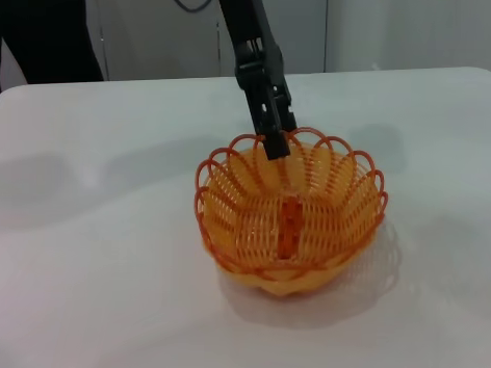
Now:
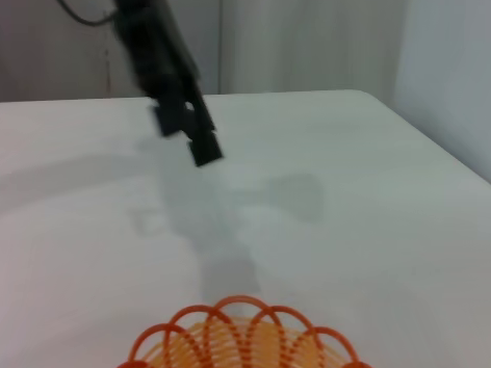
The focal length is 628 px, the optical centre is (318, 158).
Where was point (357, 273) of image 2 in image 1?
[477, 274]
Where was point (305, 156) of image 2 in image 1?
[418, 140]
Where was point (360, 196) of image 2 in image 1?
[479, 187]
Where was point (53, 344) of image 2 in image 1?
[166, 331]
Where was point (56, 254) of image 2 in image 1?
[170, 236]
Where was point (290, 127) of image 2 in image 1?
[402, 108]
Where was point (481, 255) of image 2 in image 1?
out of view
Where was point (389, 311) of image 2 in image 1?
out of view
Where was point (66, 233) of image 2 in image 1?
[179, 215]
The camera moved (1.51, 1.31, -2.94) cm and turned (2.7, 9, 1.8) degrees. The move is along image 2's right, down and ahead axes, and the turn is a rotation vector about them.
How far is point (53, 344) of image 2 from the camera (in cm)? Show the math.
Same point in image 1: (166, 331)
Lens distortion: small
Without the rotation = (166, 331) rotated by (-2.7, -9, -1.8) degrees = (60, 380)
Parallax in y = 380 - 344 = 36 px
Pixels from centre = 380 - 158 = 222 px
Depth = (focal length × move down - pixels from centre × move ahead) / parallax = (628 × 1.31 - 222 × (-2.94)) / 36 = (822.68 - (-652.68)) / 36 = 1475.36 / 36 = 41.0 cm
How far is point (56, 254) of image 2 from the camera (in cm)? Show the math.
Same point in image 1: (170, 236)
Lens distortion: small
Without the rotation = (170, 236) rotated by (-2.7, -9, -1.8) degrees = (63, 278)
Parallax in y = 278 - 254 = 24 px
Pixels from centre = 278 - 158 = 120 px
Depth = (focal length × move down - pixels from centre × move ahead) / parallax = (628 × 1.31 - 120 × (-2.94)) / 24 = (822.68 - (-352.8)) / 24 = 1175.48 / 24 = 49.0 cm
